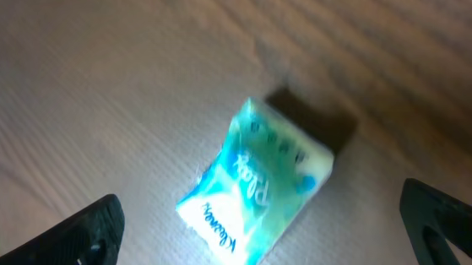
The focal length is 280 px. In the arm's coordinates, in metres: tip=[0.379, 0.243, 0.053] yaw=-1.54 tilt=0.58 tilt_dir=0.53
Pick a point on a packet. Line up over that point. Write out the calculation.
Packet: at (268, 172)
Spot straight below the gripper: (273, 194)
Error right in the picture ~ -0.003 m
Error up in the picture ~ 0.009 m
Picture right, in the arm's axes = (cos(yaw), sin(yaw)) = (cos(-1.54), sin(-1.54)) = (0.031, -1.000)
Picture up, in the arm's axes = (-sin(yaw), cos(yaw)) = (1.000, 0.031)
Move = error right * picture right + error up * picture up = -0.003 * (0.031, -1.000) + 0.009 * (1.000, 0.031) = (0.009, 0.003) m
Goal = tip + move = (0.379, 0.243) + (0.009, 0.003) = (0.388, 0.246) m
Distance to move = sqrt(0.009**2 + 0.003**2) = 0.009 m
Lined up to begin with (within 0.02 m)? 0.009 < 0.02, so yes
